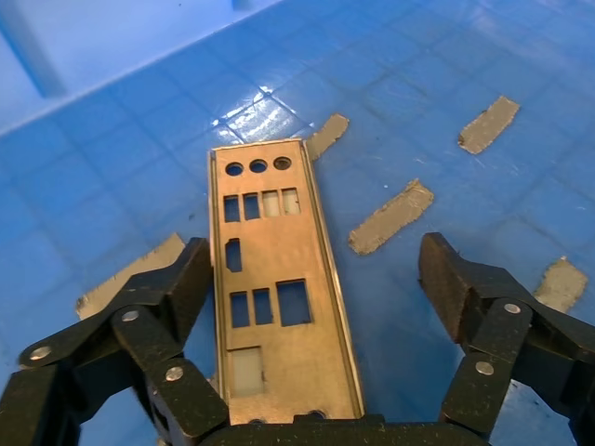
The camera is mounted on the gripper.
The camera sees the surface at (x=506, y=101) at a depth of 9.2 in.
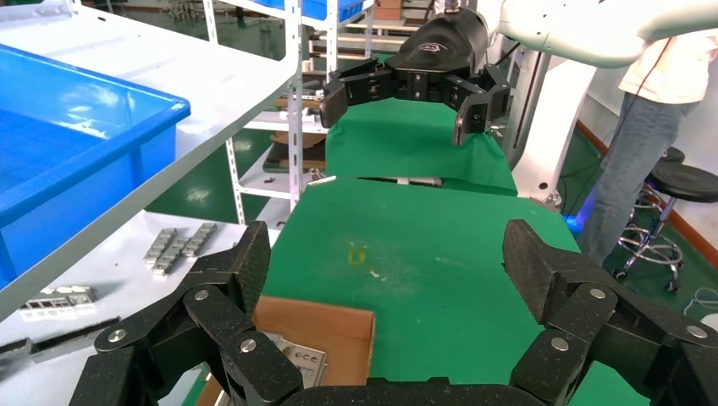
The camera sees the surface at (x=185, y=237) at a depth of 35.3 in.
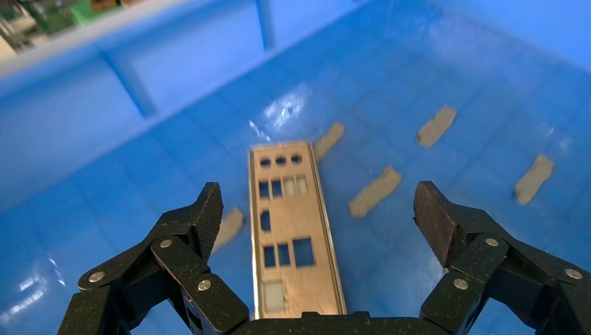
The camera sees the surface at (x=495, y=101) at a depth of 13.9 in.
